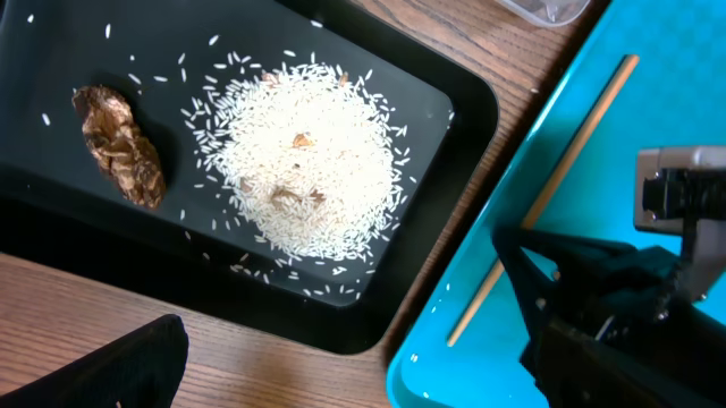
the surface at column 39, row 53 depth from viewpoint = 194 millimeters
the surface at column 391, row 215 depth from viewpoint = 252 millimeters
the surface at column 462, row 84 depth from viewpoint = 214 millimeters
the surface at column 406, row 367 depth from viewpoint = 291 millimeters
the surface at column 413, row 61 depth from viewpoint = 215 millimeters
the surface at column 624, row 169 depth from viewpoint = 268 millimeters
